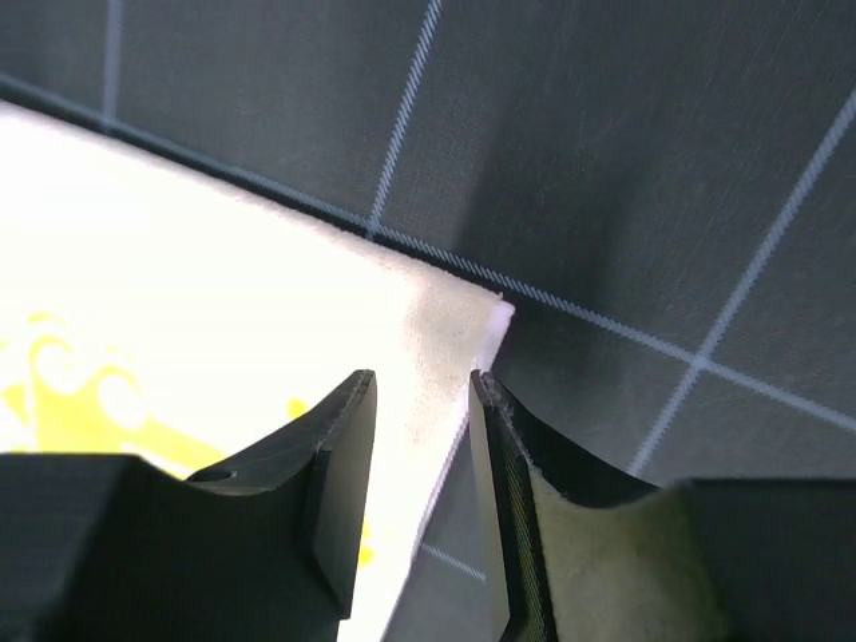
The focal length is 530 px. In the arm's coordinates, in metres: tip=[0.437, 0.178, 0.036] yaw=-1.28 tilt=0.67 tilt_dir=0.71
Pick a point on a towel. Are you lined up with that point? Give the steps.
Towel: pixel (182, 313)
Spot straight below the gripper: (439, 362)
Error right in the image ≈ -0.106 m
Error up in the image ≈ 0.006 m
Image right, in the arm's axes = (cos(yaw), sin(yaw)) = (cos(-1.28), sin(-1.28)) = (0.287, -0.958)
Image up, in the arm's axes = (-sin(yaw), cos(yaw)) = (0.958, 0.287)
Move = error right × image right + error up × image up = -0.106 × (0.287, -0.958) + 0.006 × (0.958, 0.287) = (-0.025, 0.103) m
New position = tip + move = (0.437, 0.178) + (-0.025, 0.103) = (0.412, 0.281) m
Length of the move = √((-0.025)² + 0.103²) = 0.106 m
Lined up (within 0.02 m)? 0.106 ≥ 0.02, so no
